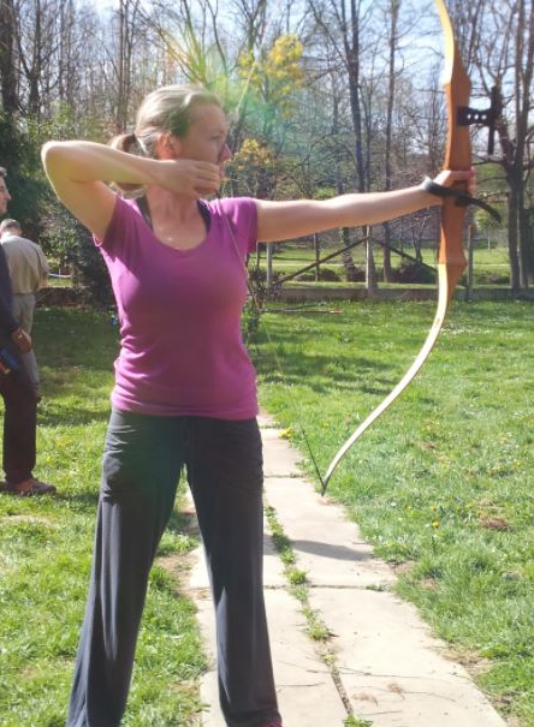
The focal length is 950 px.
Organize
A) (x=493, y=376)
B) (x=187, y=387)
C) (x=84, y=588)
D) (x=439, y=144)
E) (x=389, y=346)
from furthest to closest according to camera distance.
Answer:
1. (x=439, y=144)
2. (x=389, y=346)
3. (x=493, y=376)
4. (x=84, y=588)
5. (x=187, y=387)

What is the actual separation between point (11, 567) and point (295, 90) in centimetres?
1624

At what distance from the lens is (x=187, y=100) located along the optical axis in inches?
85.5

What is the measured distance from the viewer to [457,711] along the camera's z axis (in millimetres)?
2721

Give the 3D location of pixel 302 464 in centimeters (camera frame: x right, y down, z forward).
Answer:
(21, 61, 579)

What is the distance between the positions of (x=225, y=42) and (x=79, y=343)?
472 cm

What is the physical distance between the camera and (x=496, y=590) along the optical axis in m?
3.57

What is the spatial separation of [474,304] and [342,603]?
573 inches

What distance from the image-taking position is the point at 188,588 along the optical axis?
3677mm

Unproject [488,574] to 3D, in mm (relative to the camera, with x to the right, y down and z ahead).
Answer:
(850, 809, 3710)

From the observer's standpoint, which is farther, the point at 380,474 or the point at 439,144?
the point at 439,144

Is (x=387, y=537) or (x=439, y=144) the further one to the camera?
(x=439, y=144)

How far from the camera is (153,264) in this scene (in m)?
2.13

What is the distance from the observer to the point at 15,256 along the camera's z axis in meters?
6.31

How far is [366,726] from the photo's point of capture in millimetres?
2630

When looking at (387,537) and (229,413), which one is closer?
(229,413)

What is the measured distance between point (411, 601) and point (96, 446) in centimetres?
300

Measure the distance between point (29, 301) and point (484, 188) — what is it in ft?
77.0

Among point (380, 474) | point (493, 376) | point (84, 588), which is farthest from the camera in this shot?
point (493, 376)

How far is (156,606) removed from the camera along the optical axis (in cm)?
342

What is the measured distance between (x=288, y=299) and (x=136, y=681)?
14.7m

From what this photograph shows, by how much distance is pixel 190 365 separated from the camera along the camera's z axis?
2.18 metres

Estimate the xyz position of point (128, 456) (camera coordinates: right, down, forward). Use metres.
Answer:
(-0.33, 0.22, 2.23)
